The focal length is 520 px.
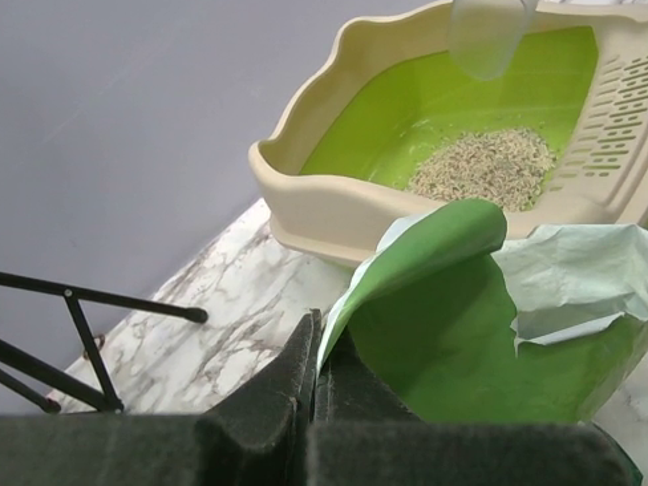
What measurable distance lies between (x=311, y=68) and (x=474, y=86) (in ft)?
0.79

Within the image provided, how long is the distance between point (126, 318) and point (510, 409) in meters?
0.69

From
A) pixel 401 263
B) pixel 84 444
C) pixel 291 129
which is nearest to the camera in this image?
pixel 84 444

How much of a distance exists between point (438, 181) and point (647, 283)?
35.2 cm

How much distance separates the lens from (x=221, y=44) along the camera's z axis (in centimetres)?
65.6

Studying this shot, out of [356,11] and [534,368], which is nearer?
[534,368]

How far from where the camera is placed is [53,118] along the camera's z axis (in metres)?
0.62

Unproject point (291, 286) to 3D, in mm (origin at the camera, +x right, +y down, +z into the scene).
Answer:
(-36, 49, 590)

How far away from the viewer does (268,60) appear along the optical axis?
68.6cm

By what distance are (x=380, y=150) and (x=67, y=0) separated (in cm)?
37.9

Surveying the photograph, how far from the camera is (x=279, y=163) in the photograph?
20.61 inches

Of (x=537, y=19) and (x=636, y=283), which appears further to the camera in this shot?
(x=537, y=19)

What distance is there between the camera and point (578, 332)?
184mm

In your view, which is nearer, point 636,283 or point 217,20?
point 636,283

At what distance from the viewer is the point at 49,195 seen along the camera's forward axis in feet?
2.17

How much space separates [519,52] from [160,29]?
0.41 metres

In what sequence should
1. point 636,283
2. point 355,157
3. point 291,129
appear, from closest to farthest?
point 636,283 < point 291,129 < point 355,157

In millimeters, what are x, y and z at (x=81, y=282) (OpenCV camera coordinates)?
(-334, 54, 729)

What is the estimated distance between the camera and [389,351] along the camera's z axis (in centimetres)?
14.8

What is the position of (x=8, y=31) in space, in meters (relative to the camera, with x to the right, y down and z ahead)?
(-0.333, -0.224, 0.569)

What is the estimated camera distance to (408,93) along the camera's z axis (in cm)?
61.5

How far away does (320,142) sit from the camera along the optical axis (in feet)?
1.93

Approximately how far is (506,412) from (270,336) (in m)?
0.41
